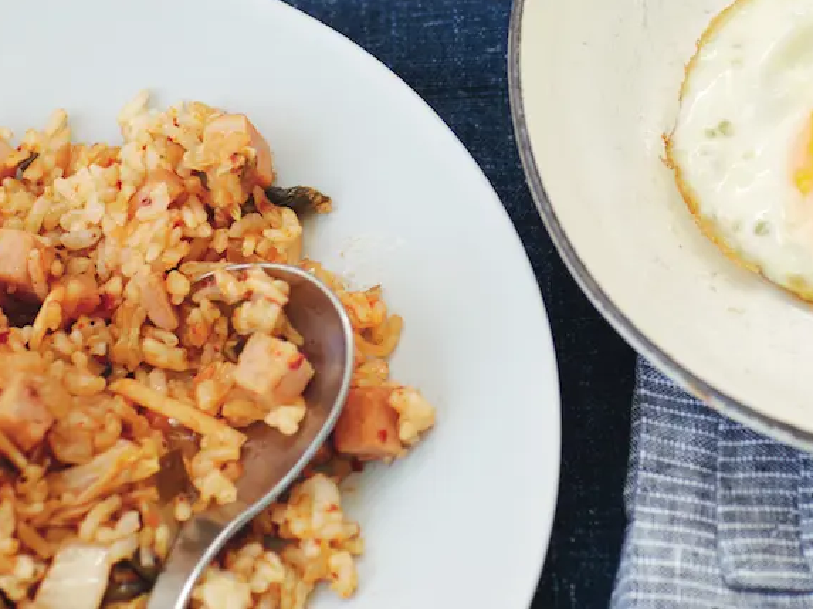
Compute the depth of the diced ham cube @ (21, 413) in camera coordinates. 240 mm
